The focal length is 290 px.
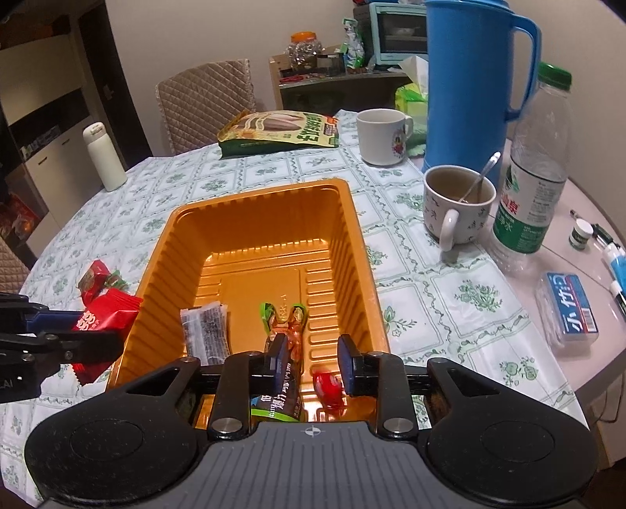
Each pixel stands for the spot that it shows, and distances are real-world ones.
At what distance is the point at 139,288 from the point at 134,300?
0.341 ft

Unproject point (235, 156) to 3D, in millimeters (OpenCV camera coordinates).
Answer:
(-163, -244, 574)

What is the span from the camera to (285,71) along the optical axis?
1.024 m

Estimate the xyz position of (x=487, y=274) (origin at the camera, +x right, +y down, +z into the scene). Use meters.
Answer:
(0.186, 0.004, 0.271)

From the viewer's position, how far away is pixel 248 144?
547 millimetres

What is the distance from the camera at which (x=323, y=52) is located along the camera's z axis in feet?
3.419

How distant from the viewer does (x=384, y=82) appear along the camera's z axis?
1202 mm

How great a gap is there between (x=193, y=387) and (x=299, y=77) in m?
1.170

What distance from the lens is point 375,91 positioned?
126.7cm

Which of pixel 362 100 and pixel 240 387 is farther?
pixel 362 100

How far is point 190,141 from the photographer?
3.738 feet

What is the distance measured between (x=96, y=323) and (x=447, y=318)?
276 millimetres

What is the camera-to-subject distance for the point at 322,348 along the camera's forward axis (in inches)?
9.79

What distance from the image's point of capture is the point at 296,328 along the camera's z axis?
249 mm

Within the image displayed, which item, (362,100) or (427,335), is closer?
(427,335)

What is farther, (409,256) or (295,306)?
(409,256)

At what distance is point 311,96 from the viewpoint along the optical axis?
4.176 ft

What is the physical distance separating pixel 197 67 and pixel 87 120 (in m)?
2.202

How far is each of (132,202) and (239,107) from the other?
0.786 meters

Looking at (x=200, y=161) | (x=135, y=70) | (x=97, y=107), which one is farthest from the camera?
(x=97, y=107)

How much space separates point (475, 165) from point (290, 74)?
3.261 ft

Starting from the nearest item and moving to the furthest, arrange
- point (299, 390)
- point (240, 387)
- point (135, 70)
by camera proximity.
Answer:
point (240, 387) → point (299, 390) → point (135, 70)

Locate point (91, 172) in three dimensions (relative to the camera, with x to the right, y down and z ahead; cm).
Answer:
(-218.5, -97.1, 215.7)
